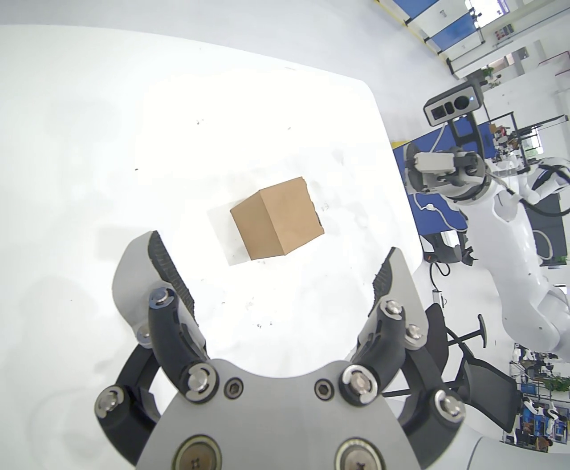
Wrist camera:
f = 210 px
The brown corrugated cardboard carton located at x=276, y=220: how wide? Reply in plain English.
I'd put it at 0.106 metres.

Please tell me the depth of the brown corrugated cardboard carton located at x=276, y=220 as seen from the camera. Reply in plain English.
0.249 metres from the camera.

